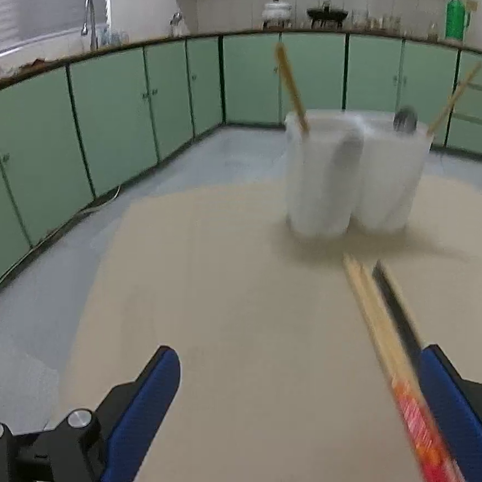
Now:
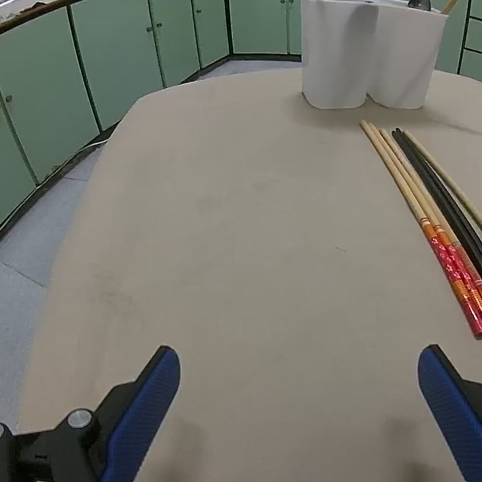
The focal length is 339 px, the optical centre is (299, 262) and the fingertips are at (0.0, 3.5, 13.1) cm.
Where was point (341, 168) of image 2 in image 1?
[321, 320]
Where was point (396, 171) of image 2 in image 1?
[372, 322]
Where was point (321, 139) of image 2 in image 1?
[302, 280]
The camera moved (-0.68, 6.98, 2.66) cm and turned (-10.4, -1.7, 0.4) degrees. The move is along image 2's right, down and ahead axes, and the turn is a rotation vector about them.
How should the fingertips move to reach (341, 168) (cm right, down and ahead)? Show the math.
Match in image 1: (321, 320)
Lens distortion: small
Corrected for the turn = (321, 320) rotated by (10.4, 1.7, -0.4) degrees = (331, 258)
Shift in y = 258 - 168 = 90 px
Pixels from centre = 258 - 262 = -4 px
Depth = (focal length * move down - pixels from centre * move ahead) / shift = (339 * 6.98 - (-4) * 2.66) / 90 = (2366.22 - (-10.64)) / 90 = 2376.86 / 90 = 26.4 cm
Right of the camera: about 3.4 cm
Down from the camera: about -7.5 cm
Offset = (right, down, depth) - fingertips = (3.4, -7.5, 26.4) - (0.0, 3.5, 13.1) = (3.4, -11.0, 13.3) cm
Would the fingertips close on that exact spot? no
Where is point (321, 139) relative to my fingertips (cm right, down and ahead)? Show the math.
Match in image 1: (302, 280)
Lens distortion: too large to triangulate
Depth: about 28.9 cm
Right of the camera: about 2.0 cm
Down from the camera: about -11.1 cm
Offset = (right, down, depth) - fingertips = (2.0, -11.1, 28.9) - (0.0, 3.5, 13.1) = (2.0, -14.6, 15.8) cm
Would the fingertips close on that exact spot? no
